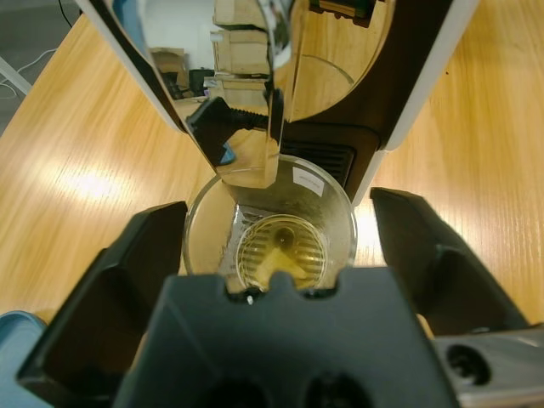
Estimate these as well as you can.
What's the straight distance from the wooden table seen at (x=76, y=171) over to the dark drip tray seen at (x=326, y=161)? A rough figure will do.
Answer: Approx. 27 centimetres
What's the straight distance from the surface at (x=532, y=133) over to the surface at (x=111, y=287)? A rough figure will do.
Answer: Approx. 33 centimetres
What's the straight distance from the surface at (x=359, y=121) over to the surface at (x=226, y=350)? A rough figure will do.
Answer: Approx. 8 centimetres
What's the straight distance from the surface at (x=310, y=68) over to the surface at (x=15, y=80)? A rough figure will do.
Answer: Approx. 163 centimetres
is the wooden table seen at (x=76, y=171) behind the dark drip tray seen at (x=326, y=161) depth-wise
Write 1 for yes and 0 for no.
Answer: 1
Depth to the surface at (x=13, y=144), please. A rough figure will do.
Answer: Approx. 28 centimetres
